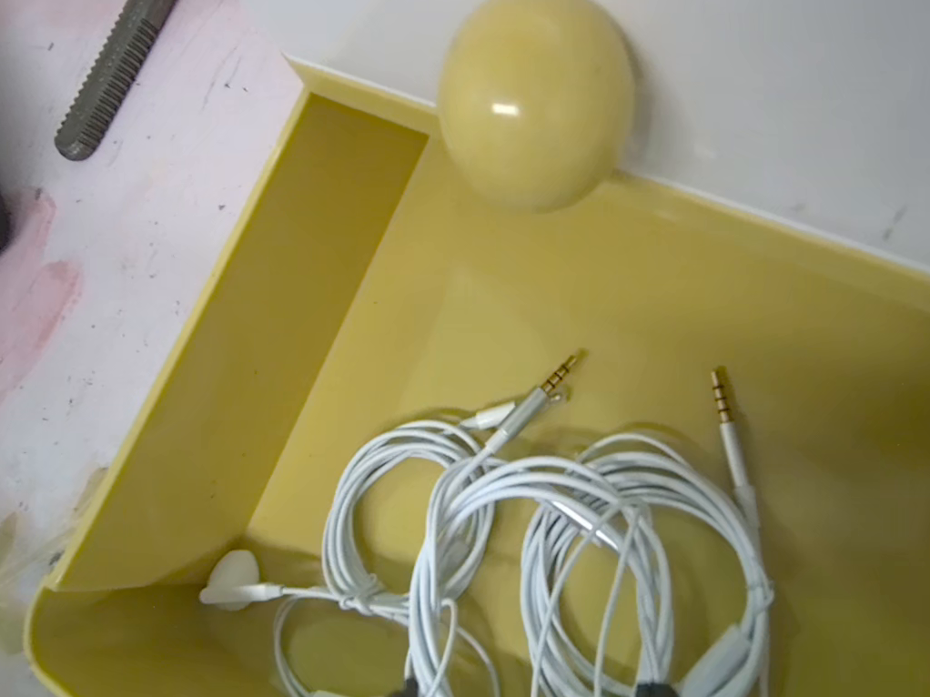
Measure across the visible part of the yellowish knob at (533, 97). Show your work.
Physical span ≈ 2.7 cm
Endpoints: (438, 97), (633, 97)
Apparent span = 633 − 438 = 195 px
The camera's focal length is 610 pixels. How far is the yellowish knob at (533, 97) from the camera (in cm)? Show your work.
Depth = focal length × physical span ÷ apparent span = 610 × 2.7 ÷ 195 = 8.4 cm
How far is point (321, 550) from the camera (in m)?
0.193
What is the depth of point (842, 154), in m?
0.084
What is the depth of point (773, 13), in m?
0.069
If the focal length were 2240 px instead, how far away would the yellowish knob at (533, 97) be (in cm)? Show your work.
Depth = focal length × physical span ÷ apparent span = 2240 × 2.7 ÷ 195 = 31.0 cm
